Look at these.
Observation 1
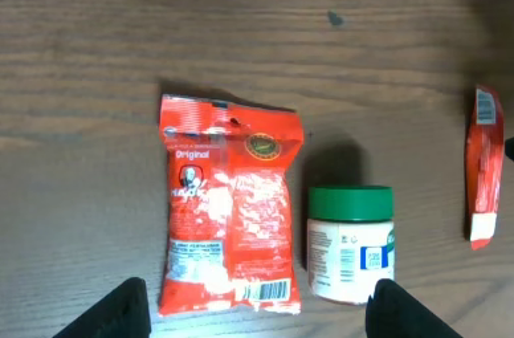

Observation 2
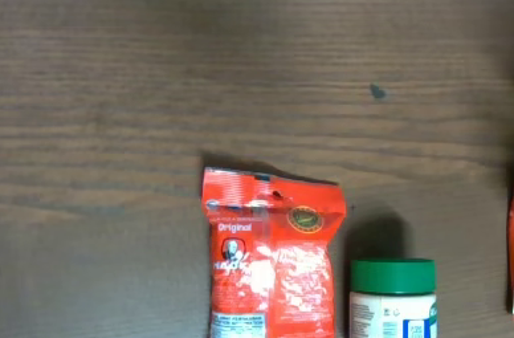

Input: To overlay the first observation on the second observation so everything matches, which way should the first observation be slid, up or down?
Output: Down.
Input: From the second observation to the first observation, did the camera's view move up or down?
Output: Down.
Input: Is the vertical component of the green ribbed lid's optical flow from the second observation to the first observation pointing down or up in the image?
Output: Up.
